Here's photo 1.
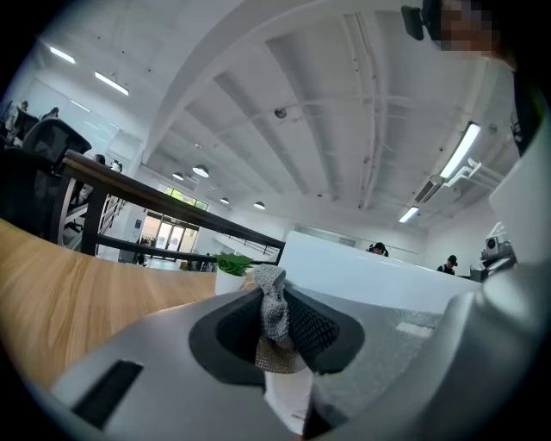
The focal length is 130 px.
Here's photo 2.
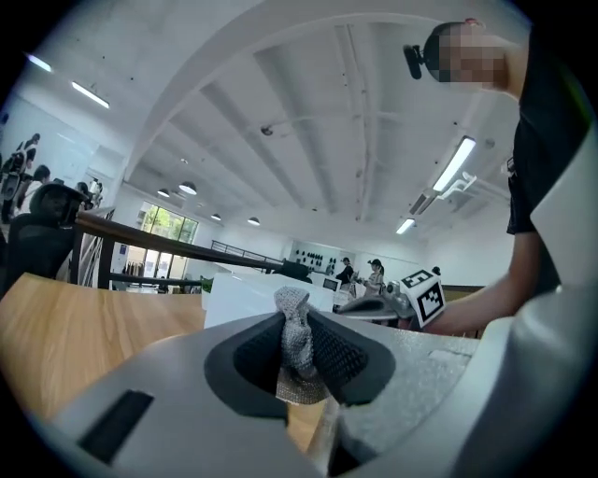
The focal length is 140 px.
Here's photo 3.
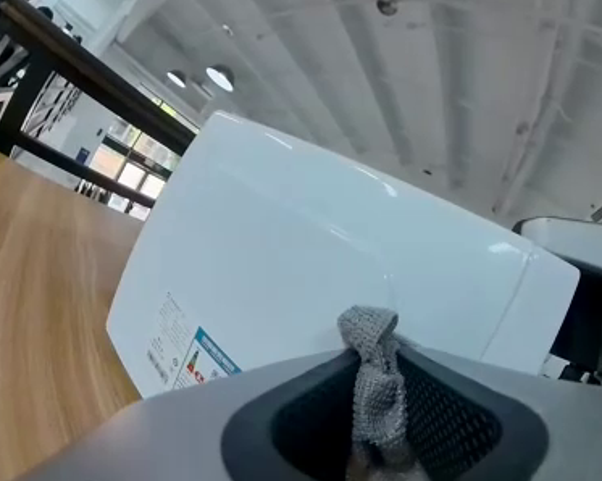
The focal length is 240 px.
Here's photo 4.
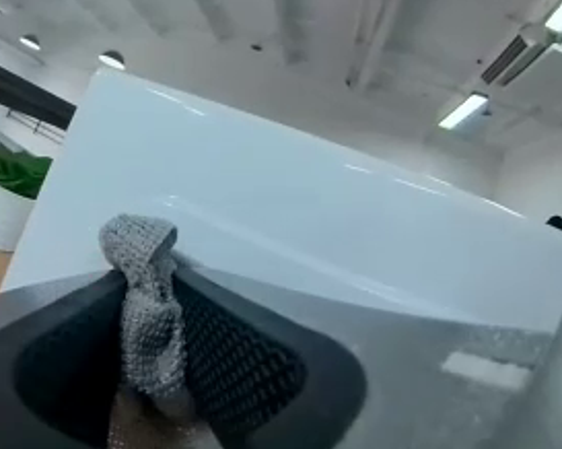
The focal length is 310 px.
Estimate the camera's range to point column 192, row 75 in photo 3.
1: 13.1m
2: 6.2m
2
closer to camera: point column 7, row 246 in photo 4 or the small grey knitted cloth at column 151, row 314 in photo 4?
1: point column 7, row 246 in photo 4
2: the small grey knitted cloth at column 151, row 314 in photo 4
2
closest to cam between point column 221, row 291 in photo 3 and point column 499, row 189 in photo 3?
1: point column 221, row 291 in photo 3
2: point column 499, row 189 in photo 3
1
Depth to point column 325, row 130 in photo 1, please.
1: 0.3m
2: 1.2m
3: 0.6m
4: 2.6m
4
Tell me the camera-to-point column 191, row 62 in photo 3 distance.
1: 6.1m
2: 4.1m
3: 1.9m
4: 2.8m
1
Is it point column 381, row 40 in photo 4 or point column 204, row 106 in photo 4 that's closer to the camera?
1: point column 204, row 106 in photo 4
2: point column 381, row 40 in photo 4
1
